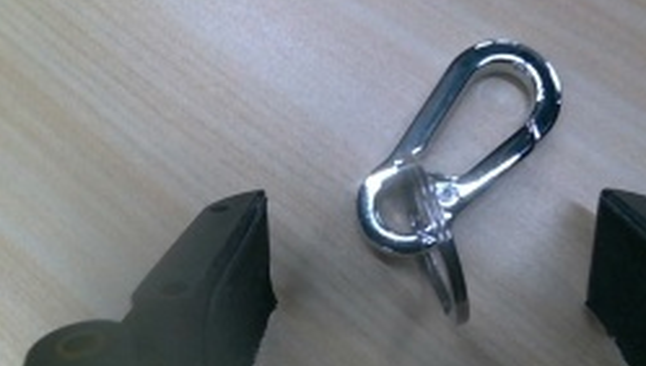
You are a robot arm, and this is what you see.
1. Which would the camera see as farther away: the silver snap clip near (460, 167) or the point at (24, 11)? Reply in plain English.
Given the silver snap clip near (460, 167) and the point at (24, 11), the farther one from the lens is the point at (24, 11).
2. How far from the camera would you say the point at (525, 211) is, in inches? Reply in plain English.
Measured from the camera, the point at (525, 211) is 4.3 in away.
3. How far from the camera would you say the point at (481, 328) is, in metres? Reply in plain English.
From where the picture was taken, the point at (481, 328) is about 0.107 m away.
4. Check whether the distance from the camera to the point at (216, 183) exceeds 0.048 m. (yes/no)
Yes.
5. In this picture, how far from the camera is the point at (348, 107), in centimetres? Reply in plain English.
The distance from the camera to the point at (348, 107) is 11.8 cm.
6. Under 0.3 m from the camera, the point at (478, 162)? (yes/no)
Yes.
